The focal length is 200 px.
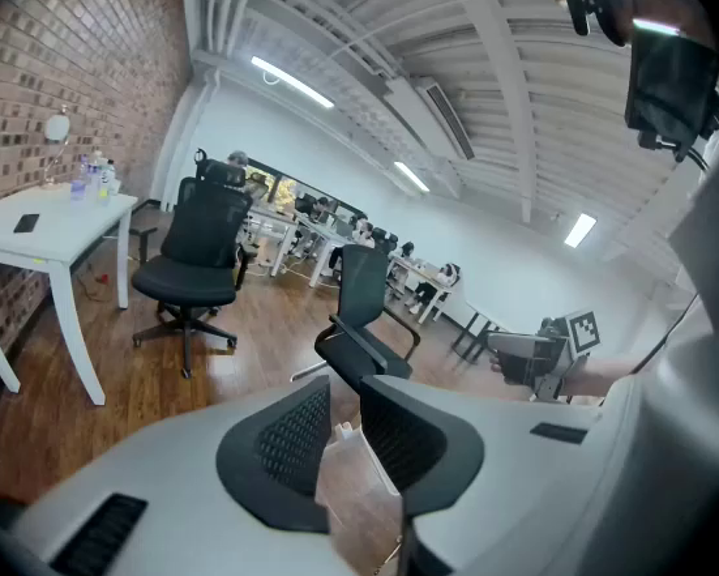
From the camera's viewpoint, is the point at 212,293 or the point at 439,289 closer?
the point at 212,293

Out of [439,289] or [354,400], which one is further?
[439,289]

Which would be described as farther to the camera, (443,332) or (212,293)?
(443,332)

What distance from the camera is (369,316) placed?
1.21 metres

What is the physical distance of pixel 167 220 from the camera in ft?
6.95

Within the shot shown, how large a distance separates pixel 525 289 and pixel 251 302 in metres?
4.67

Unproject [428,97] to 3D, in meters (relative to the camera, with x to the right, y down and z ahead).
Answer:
(0.784, -2.013, 1.515)

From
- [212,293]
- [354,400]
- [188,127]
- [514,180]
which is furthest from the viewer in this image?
[514,180]

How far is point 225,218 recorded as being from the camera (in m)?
1.10

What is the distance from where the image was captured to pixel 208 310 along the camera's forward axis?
128.1cm

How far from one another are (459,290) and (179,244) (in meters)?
4.75

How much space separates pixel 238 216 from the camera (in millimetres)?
1157

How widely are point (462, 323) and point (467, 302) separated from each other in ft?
5.01

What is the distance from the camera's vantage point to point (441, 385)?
1.99 meters

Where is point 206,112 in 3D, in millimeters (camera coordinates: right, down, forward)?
(-2443, -2816, 1924)

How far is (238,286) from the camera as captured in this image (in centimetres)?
105.2

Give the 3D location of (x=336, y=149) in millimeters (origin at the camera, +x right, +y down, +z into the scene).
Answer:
(-488, -3075, 3756)

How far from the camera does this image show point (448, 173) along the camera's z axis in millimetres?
3661

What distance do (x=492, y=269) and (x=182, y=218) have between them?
4.92 metres

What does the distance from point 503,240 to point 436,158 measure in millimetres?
2231

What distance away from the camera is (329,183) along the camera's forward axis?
13.667 ft

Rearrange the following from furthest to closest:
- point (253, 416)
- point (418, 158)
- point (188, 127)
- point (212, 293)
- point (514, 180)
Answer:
point (418, 158), point (514, 180), point (188, 127), point (212, 293), point (253, 416)

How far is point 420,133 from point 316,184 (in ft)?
8.21
